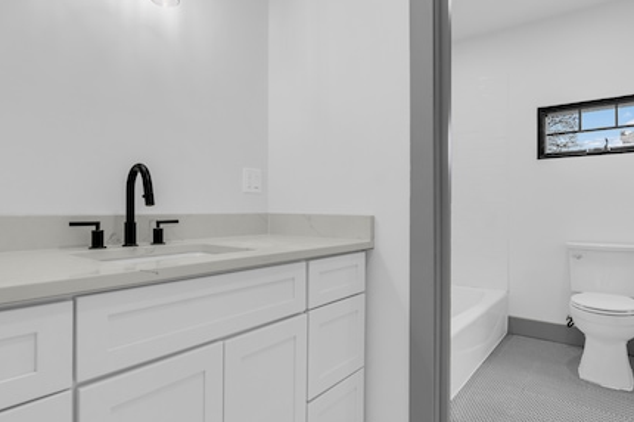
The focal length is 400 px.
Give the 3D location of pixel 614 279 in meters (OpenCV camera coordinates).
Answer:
(1.96, 0.45, 2.73)

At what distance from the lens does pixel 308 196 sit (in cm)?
176

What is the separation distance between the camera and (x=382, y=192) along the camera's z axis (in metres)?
1.55

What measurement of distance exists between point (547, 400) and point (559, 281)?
1.15 m

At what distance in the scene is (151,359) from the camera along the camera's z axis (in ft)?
2.76

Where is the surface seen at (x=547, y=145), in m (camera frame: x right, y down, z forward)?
(1.73, -0.49, 3.10)

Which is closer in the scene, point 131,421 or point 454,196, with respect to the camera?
point 131,421

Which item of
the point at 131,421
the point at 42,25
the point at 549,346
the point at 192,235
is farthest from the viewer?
the point at 549,346

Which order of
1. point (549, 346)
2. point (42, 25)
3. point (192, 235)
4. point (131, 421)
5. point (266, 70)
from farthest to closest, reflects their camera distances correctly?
point (549, 346) > point (266, 70) > point (192, 235) > point (42, 25) > point (131, 421)

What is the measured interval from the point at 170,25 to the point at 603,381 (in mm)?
2874

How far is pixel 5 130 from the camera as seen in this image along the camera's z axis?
43.8 inches

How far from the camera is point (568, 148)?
3012 mm

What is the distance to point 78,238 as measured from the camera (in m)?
1.27

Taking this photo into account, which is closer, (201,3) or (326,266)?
(326,266)

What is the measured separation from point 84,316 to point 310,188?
1.14 metres

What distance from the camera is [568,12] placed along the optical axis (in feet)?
9.92

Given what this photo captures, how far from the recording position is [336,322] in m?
1.39

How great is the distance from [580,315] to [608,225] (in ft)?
2.72

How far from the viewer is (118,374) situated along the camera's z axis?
784 mm

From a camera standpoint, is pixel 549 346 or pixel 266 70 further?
pixel 549 346

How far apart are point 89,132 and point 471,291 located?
2.87 metres

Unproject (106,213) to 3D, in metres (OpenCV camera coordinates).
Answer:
(-0.72, 0.01, 1.35)

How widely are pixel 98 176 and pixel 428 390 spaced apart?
1.35 m
